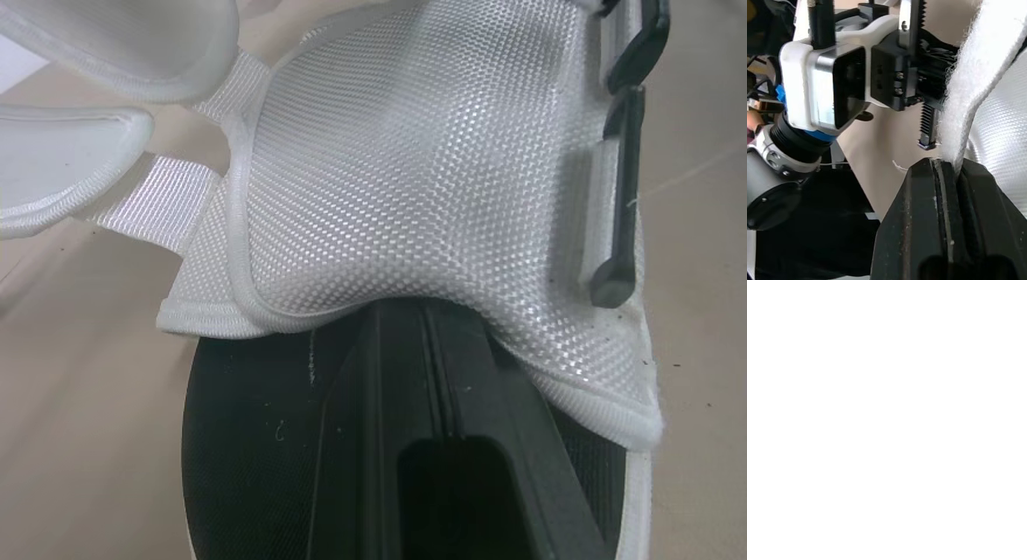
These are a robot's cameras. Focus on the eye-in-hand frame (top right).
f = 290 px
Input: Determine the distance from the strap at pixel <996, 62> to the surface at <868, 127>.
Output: About 0.278 meters, straight-line.
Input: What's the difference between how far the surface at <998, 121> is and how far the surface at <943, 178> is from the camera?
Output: Depth difference is 0.065 meters.
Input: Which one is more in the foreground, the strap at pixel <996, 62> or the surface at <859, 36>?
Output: Should be the strap at pixel <996, 62>.
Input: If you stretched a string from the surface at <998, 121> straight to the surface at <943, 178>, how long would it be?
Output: About 0.079 meters, straight-line.
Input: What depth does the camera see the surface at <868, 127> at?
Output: Close to 0.337 meters.
